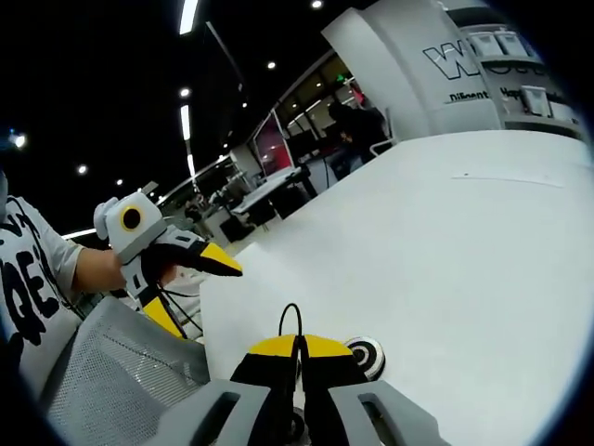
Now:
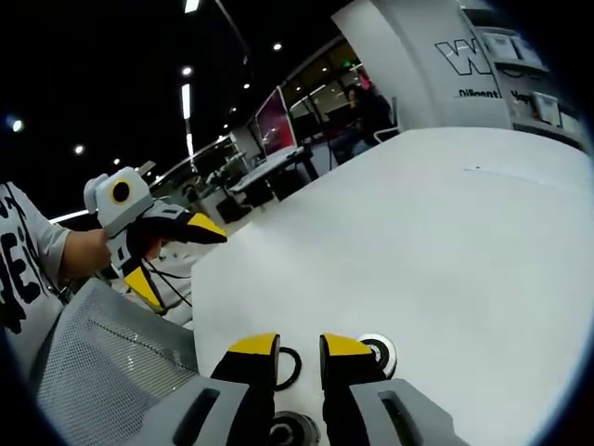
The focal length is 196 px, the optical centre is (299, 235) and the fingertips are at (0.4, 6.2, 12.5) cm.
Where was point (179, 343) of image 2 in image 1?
[190, 357]
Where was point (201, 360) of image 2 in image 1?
[214, 372]
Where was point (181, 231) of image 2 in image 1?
[195, 261]
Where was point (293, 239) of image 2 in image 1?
[295, 256]
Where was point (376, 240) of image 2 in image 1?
[370, 253]
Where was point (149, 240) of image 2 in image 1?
[164, 267]
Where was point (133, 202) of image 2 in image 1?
[144, 228]
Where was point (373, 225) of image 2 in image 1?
[367, 239]
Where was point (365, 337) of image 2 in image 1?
[355, 340]
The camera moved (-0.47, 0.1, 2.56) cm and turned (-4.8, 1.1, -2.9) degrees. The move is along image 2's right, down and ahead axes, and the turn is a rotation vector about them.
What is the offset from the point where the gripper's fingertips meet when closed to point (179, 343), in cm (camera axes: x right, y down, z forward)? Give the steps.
Same point in image 1: (190, 357)
Lens distortion: too large to triangulate
Depth by eye: about 21.8 cm
Right of the camera: about -17.7 cm
Down from the camera: about 15.9 cm
Offset = (right, down, depth) - fingertips = (-17.7, 15.9, 21.8) - (0.4, 6.2, 12.5) = (-18.1, 9.7, 9.3) cm
Is that point where the fingertips would close? no
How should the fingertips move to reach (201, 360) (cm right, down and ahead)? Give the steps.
Same point in image 1: (214, 372)
Lens distortion: too large to triangulate
Depth by eye: about 19.0 cm
Right of the camera: about -12.4 cm
Down from the camera: about 16.0 cm
Offset = (right, down, depth) - fingertips = (-12.4, 16.0, 19.0) - (0.4, 6.2, 12.5) = (-12.8, 9.8, 6.5) cm
Is that point where the fingertips would close? no
